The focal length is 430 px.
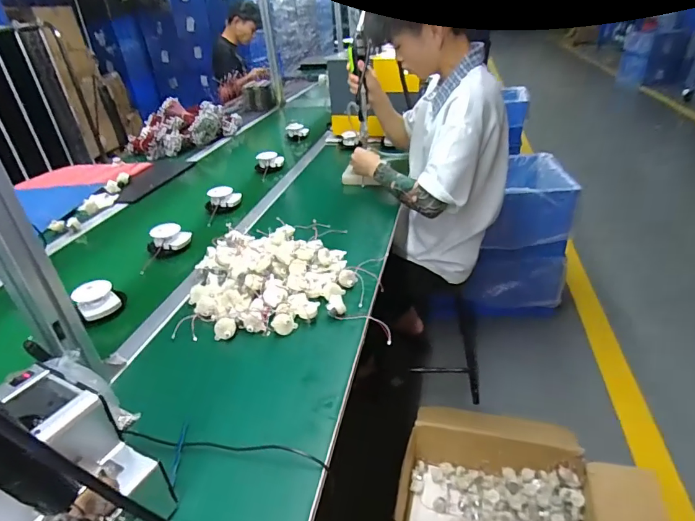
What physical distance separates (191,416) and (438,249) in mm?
802

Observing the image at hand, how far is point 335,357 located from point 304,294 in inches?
5.52

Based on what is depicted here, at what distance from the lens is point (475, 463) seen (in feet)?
3.936

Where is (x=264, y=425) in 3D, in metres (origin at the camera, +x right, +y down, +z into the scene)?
(-0.108, 0.216, 0.568)

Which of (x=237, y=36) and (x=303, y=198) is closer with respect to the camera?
(x=303, y=198)

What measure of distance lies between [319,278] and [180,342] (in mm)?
258

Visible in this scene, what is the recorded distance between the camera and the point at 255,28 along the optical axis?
2521 millimetres

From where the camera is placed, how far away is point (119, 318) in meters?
0.801

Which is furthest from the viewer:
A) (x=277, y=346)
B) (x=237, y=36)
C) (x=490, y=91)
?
(x=237, y=36)

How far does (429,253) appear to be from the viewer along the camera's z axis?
120.0 cm

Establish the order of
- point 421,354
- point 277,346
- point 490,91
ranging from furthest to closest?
point 421,354 → point 490,91 → point 277,346

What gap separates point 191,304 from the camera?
779mm

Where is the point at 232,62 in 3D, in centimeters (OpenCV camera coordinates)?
(-70.0, -121.0, 264.4)

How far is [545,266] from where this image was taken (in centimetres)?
163.3

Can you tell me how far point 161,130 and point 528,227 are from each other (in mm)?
1395

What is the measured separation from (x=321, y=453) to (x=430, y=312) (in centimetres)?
106.7

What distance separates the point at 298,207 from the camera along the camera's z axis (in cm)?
160.8

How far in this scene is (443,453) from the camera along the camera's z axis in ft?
4.045

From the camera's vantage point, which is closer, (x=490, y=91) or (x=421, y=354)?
(x=490, y=91)

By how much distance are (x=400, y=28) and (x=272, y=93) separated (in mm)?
1416

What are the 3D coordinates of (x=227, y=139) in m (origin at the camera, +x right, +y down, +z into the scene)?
(-0.491, -0.496, 1.778)

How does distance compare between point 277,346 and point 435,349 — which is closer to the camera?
point 277,346

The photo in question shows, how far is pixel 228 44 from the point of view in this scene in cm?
260.6
